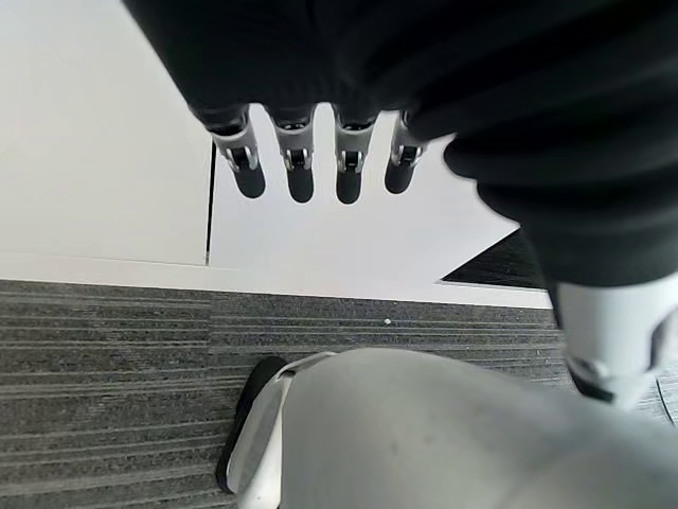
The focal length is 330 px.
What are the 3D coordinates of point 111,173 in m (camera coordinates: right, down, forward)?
(-0.221, -0.094, 0.312)

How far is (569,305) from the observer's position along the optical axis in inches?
3.01

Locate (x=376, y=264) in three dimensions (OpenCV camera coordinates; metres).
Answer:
(0.051, -0.014, 0.538)

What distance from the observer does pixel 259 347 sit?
1.828 feet

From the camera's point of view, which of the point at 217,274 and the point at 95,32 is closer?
the point at 95,32

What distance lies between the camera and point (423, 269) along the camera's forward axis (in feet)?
1.890

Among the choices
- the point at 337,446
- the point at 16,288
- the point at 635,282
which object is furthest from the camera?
the point at 16,288

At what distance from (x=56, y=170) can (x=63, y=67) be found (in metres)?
0.118

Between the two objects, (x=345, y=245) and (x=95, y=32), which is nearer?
(x=95, y=32)

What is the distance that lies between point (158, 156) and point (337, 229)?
0.214 meters

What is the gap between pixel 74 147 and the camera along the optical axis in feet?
0.924

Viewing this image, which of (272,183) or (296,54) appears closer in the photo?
(296,54)

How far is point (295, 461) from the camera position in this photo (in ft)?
0.327

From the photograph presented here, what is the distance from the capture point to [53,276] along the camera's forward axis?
47.4 centimetres

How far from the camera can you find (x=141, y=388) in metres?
0.474

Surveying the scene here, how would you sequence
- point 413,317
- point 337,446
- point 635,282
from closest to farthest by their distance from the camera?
point 635,282
point 337,446
point 413,317

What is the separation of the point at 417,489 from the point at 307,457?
3.8 centimetres

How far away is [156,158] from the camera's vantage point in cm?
30.1

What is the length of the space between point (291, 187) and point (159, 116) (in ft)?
0.570

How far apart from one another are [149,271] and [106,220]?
129mm

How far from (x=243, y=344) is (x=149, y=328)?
141 millimetres

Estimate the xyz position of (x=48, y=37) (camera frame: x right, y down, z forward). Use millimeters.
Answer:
(-187, -148, 203)

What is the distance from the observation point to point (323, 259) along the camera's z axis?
0.505 metres
